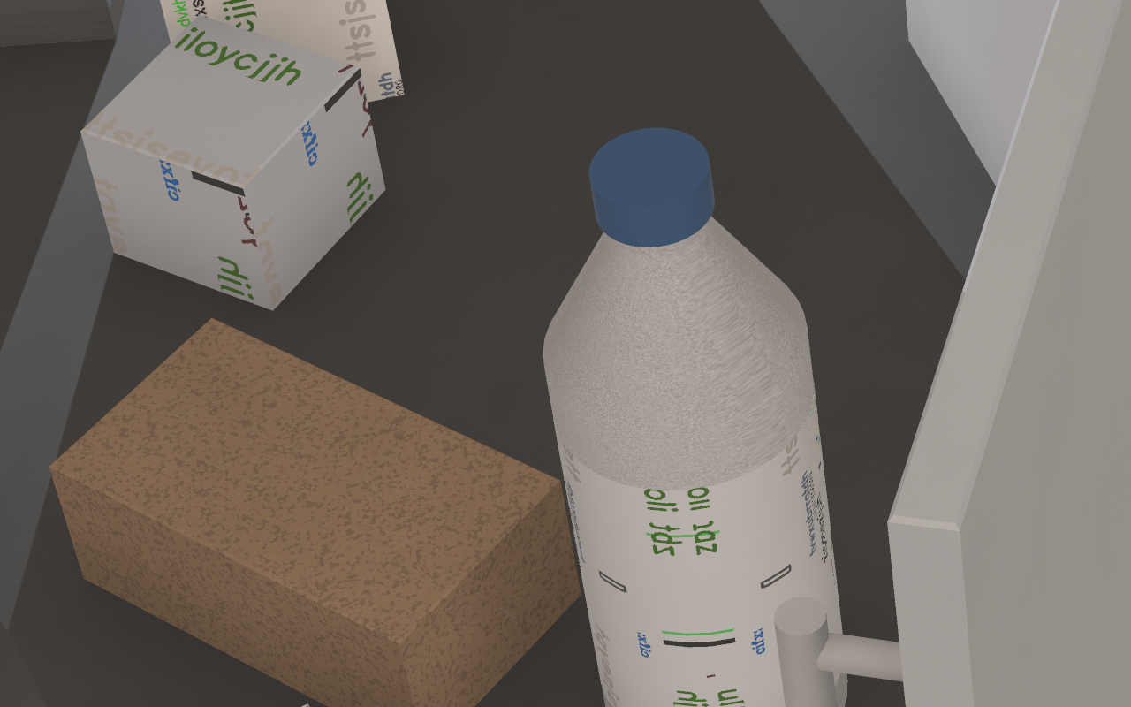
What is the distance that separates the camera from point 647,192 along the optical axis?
0.952m

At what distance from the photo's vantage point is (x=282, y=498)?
1.101 meters

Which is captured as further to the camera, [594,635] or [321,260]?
[321,260]

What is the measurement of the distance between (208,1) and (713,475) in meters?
0.348

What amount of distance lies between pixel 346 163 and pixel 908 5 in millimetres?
193

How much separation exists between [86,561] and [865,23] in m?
0.333

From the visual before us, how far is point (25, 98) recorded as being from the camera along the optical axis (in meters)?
1.326

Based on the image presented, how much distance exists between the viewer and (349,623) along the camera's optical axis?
3.500 feet

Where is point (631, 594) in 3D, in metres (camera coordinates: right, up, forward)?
(0.017, -0.063, 1.024)

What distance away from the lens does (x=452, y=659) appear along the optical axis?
1.081m

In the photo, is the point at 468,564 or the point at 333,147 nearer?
the point at 468,564

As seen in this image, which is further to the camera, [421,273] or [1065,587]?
[421,273]

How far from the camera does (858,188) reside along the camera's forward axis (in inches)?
48.80

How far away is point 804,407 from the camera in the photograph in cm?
99.8

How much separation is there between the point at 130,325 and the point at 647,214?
1.078ft

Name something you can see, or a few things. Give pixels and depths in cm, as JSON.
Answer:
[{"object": "bottle", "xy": [686, 440], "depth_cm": 97.6}]

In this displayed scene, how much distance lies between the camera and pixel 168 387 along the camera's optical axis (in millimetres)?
1140

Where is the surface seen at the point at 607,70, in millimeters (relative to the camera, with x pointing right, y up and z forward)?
(14, 95, 1298)
